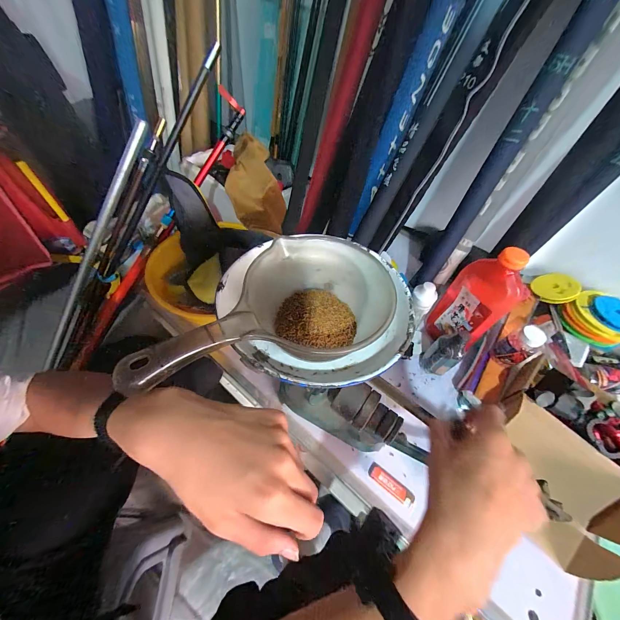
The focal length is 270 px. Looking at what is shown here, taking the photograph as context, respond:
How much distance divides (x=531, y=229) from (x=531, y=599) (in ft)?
2.041

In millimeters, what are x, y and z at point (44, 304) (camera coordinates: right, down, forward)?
(-1016, -20, 1020)

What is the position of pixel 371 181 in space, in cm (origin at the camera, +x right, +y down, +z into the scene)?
(12.6, -26.6, 55.2)

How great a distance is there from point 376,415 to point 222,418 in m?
0.280

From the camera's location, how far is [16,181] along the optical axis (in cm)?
71.7

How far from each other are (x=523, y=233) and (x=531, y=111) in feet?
0.746

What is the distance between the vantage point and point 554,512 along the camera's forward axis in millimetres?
293

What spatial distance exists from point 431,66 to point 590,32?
0.198 m

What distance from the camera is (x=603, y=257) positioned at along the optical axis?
623 millimetres

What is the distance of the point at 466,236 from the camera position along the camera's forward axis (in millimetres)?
586

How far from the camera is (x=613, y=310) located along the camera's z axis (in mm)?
595

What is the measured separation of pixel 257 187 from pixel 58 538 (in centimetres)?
72.7

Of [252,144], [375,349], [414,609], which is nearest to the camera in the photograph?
[414,609]

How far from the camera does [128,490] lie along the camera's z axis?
0.466 m

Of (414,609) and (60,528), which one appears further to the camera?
(60,528)

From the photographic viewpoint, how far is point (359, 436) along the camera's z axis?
46.2cm

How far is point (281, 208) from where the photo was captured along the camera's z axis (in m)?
0.663

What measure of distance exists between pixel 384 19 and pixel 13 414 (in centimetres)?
77.7

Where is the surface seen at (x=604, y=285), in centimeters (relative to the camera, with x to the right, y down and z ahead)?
(70.2, -5.9, 63.6)

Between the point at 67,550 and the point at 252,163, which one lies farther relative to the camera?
the point at 252,163

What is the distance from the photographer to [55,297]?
40.72 inches

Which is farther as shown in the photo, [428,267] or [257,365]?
[428,267]

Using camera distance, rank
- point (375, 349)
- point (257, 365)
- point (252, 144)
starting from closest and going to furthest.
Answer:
point (257, 365) < point (375, 349) < point (252, 144)
